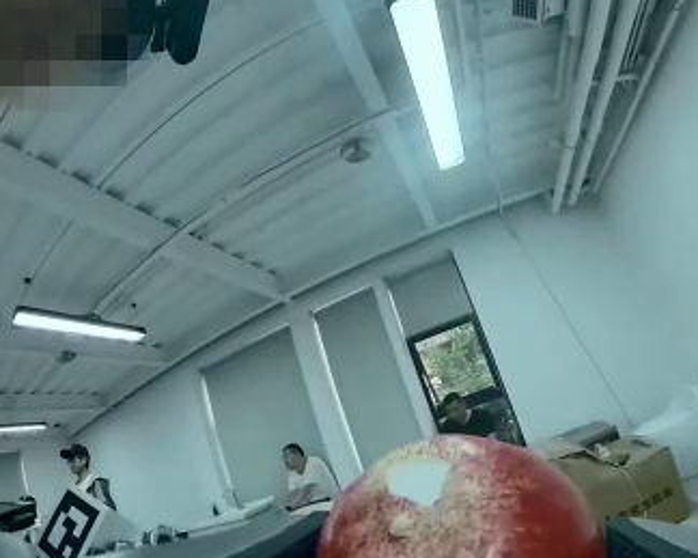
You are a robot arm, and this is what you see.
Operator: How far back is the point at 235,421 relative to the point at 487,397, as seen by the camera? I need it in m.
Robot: 1.02
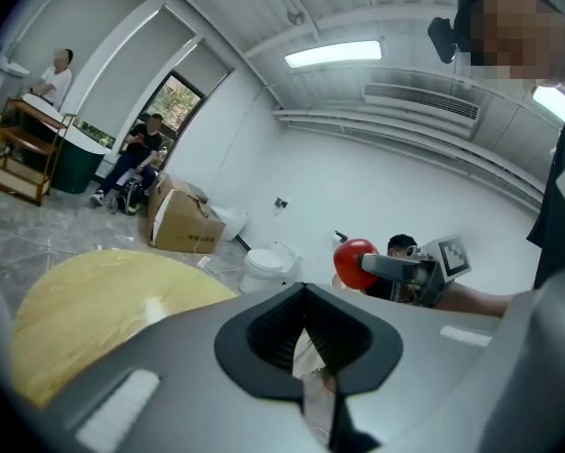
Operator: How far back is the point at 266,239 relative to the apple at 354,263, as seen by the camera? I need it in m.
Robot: 2.37
